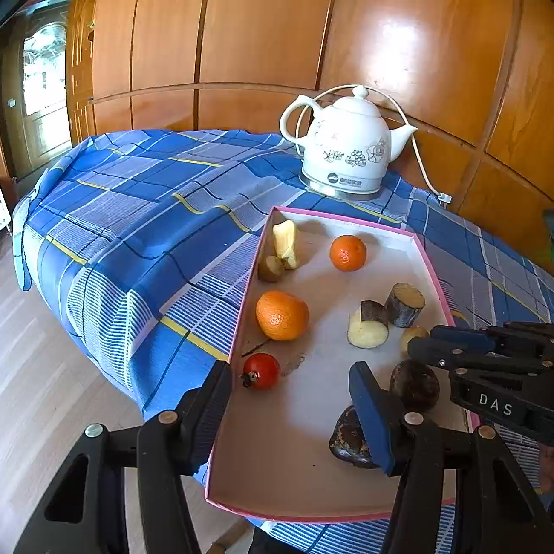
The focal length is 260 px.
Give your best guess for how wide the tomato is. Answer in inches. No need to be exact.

Approximately 1 inch

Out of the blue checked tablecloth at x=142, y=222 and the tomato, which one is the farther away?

The blue checked tablecloth

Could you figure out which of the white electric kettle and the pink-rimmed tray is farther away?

The white electric kettle

